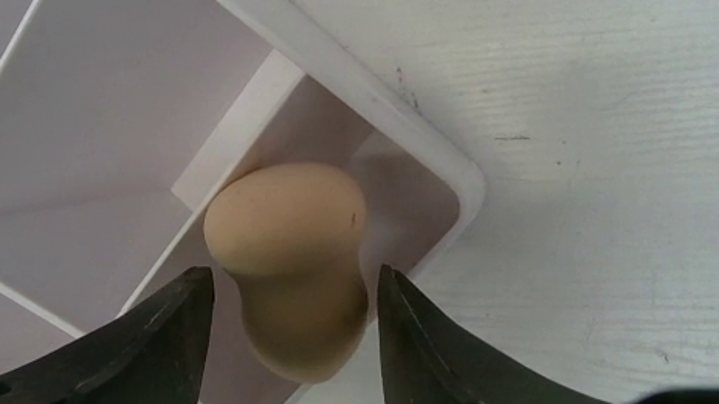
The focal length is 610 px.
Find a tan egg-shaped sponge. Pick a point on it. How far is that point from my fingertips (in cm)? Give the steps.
Where the fingertips would meet: pixel (293, 284), depth ≈ 14.9 cm
Tan egg-shaped sponge: pixel (282, 229), depth ≈ 13.5 cm
Forward = object depth - fingertip depth = 13.5 - 14.9 = -1.4 cm
Right of the fingertips ≈ -0.2 cm
Down from the fingertips ≈ -1.4 cm
Total distance = sqrt(forward^2 + right^2 + down^2) = sqrt((-1.4)^2 + (-0.2)^2 + (-1.4)^2) = 2.0 cm
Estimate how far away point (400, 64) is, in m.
0.22
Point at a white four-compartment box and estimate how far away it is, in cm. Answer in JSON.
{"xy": [56, 68], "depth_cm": 14.9}
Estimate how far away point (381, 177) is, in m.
0.22
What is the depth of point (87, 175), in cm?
19.6
